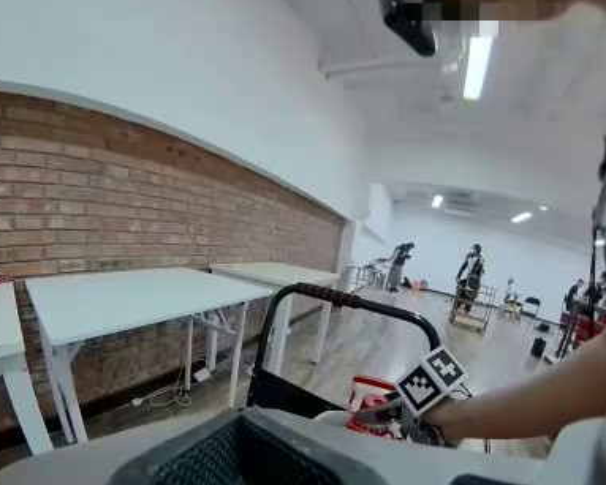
Input: Which one is deeper in the image, pixel (189, 327) or pixel (340, 351)? Answer in a sentence.
Output: Of pixel (340, 351) and pixel (189, 327), the one farther from the camera is pixel (340, 351).
Input: I want to know how far pixel (271, 266) is from the camera. (in centimetres) Tell me briefly.
Output: Measured from the camera, pixel (271, 266) is 177.5 centimetres away.
Input: In terms of distance from the camera, by what margin does pixel (166, 165) exceed pixel (29, 384), in centimetres? Answer in a sentence.
Output: The offset in depth of pixel (166, 165) relative to pixel (29, 384) is 87.1 centimetres.
Input: From where this photo was taken, how far away is pixel (187, 229), in centimetres? Tell me briefly.
Output: The camera depth at pixel (187, 229) is 122.4 centimetres.
Input: How far is it from pixel (271, 266) over to pixel (189, 327), in centimetres? Tell me briefly.
Output: Pixel (271, 266) and pixel (189, 327) sit about 80.4 centimetres from each other.
Input: Estimate how far pixel (340, 351) lies from pixel (29, 384) in the physical scene. (in centimetres) Answer in a sentence.
Output: Measured in 3D, the distance from pixel (29, 384) to pixel (340, 351) is 230.9 centimetres.
